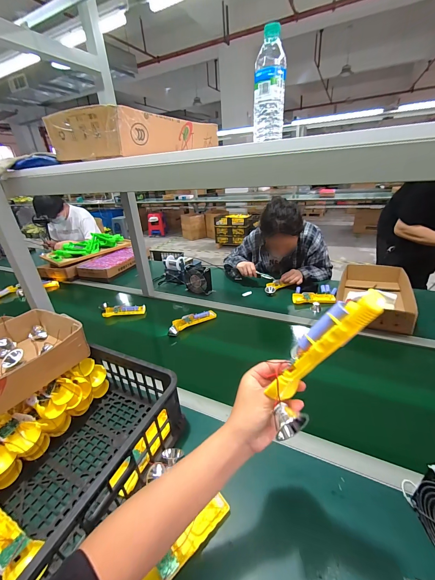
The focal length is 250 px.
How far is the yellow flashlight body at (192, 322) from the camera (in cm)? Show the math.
Opposite edges: (167, 334), (215, 312)
Actual size ≈ 19.5 cm
Apparent size = sqrt((215 - 167)^2 + (334 - 312)^2) = 53 px
Depth = focal length * actual size / apparent size = 250 * 19.5 / 53 = 92.0 cm
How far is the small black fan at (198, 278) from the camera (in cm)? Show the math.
Opposite edges: (201, 265), (201, 295)
Actual size ≈ 13.7 cm
Apparent size = 295 - 265 = 30 px
Depth = focal length * actual size / apparent size = 250 * 13.7 / 30 = 114.2 cm
